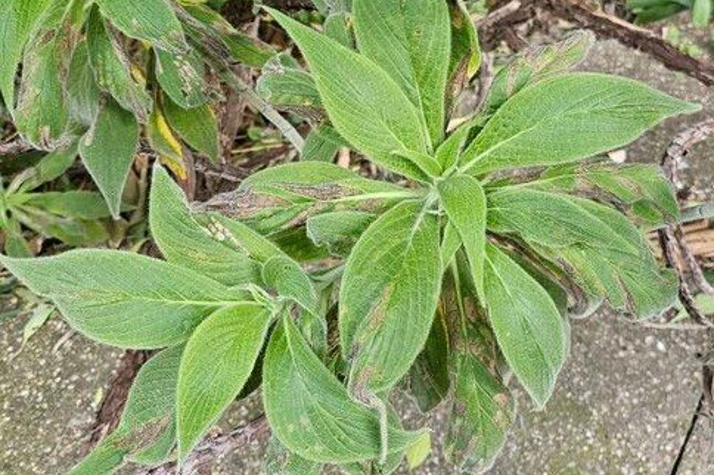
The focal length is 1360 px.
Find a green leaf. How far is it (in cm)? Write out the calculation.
Location: (567, 123)
Endpoints: (466, 149), (694, 105)
Size in the image = √((694 - 466)² + (149 - 105)²) = 232 px
True size ≈ 15.7 cm
Distance = focal length · true size / size in the image = 1360 · 15.7 / 232 = 92.0 cm
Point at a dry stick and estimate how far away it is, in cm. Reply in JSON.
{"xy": [683, 59], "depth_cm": 122.0}
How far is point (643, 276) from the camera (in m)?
0.973
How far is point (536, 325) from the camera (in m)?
0.926
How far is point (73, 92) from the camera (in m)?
1.053
